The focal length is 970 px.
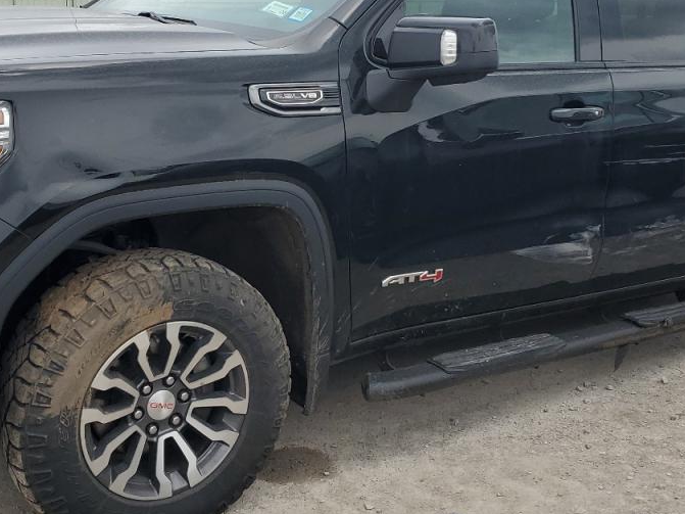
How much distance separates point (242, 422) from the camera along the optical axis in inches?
118

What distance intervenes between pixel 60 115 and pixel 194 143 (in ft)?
1.24

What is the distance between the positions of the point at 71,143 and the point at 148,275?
437 millimetres

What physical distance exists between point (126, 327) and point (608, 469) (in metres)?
1.92

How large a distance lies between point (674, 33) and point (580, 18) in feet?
2.04

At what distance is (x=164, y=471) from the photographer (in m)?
2.93

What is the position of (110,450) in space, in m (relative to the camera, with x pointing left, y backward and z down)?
(0.66, -2.79, 0.55)

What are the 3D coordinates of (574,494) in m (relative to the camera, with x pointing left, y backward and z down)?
(-0.80, -3.42, 0.82)

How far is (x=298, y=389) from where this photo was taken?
3.31 meters

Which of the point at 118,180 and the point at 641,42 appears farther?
the point at 641,42

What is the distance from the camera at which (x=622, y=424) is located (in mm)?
4038

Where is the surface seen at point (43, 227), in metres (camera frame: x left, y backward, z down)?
(0.77, -2.51, -0.08)

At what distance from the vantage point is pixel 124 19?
3.35 metres

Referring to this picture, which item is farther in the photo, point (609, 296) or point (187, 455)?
point (609, 296)

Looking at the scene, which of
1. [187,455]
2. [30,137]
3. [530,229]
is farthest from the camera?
[530,229]

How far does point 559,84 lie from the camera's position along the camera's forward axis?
11.8 ft

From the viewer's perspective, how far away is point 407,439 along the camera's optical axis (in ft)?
12.5

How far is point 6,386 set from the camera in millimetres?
2687

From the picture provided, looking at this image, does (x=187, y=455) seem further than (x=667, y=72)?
No

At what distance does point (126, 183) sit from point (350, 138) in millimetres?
760

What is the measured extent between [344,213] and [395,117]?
0.36 metres

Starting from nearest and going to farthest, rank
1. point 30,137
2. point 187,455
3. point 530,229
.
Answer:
point 30,137, point 187,455, point 530,229

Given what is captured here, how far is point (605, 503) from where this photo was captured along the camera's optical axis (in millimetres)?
3370
